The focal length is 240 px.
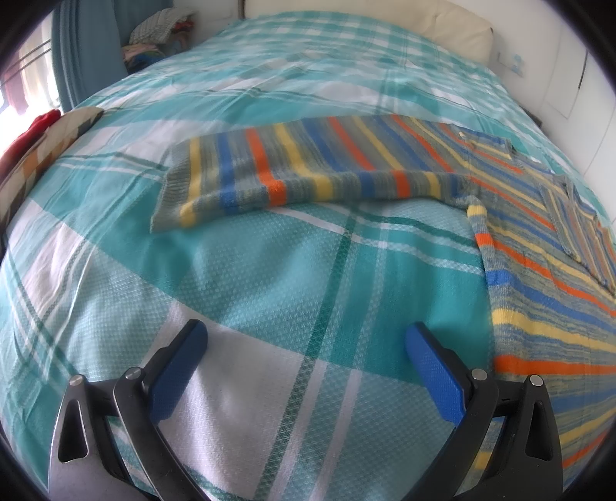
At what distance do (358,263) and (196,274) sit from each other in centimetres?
8.5

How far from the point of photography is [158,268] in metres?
0.11

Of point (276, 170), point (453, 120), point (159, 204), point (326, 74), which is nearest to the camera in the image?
point (159, 204)

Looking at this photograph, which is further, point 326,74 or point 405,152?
point 326,74

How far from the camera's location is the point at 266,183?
14.5 cm

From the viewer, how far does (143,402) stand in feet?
0.16

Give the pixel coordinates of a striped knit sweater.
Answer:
[539,239]

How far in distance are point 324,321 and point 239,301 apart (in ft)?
0.13

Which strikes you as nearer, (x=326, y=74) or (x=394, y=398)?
(x=394, y=398)

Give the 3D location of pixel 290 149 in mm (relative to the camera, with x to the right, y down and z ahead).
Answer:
(-11, -85, 178)

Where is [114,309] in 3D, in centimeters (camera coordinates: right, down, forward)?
(-10.4, 2.9, 9.7)

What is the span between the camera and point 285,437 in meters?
0.07

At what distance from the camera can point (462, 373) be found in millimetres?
62

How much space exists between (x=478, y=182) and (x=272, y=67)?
0.41 m

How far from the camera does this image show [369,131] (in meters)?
0.20

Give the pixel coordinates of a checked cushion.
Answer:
(34, 153)

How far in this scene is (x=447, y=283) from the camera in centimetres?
11.7

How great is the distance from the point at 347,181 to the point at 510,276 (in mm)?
125

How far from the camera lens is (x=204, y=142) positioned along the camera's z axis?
0.18 m
